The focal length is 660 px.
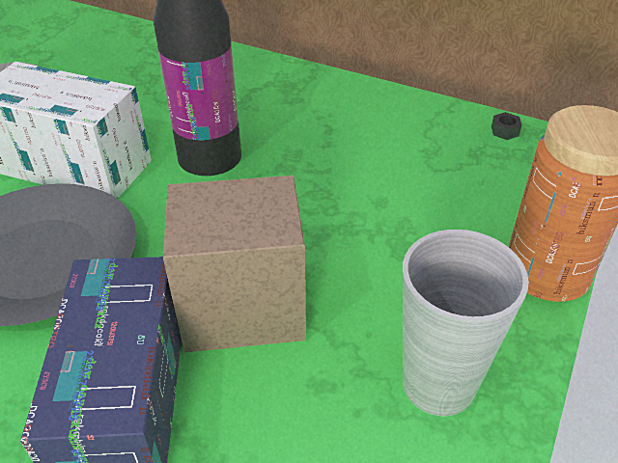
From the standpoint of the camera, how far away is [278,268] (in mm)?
413

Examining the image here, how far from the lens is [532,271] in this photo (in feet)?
1.563

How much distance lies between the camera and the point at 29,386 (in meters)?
0.443

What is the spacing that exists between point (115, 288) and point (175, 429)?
0.097 m

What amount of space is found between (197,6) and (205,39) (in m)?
0.025

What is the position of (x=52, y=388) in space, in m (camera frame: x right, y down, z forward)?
(-0.140, 0.086, 0.363)

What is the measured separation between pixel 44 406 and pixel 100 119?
25.4 centimetres

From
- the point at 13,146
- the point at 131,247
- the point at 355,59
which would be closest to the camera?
the point at 131,247

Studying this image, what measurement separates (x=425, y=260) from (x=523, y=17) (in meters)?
0.437

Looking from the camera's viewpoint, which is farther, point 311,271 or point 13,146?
point 13,146

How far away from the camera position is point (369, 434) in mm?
415

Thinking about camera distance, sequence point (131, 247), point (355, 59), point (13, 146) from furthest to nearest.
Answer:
point (355, 59), point (13, 146), point (131, 247)

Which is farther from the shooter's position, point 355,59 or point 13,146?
point 355,59

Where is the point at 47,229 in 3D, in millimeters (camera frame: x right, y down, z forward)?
(-215, -2, 548)

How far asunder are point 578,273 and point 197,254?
268 millimetres

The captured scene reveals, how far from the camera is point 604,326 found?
1.408 metres

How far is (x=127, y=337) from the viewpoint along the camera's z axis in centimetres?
38.8

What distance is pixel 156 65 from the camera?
0.749m

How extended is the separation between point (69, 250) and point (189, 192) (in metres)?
0.150

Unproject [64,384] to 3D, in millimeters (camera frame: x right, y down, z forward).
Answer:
(-134, 84, 365)

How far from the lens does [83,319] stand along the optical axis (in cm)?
39.8

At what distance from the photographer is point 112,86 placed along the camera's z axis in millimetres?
564
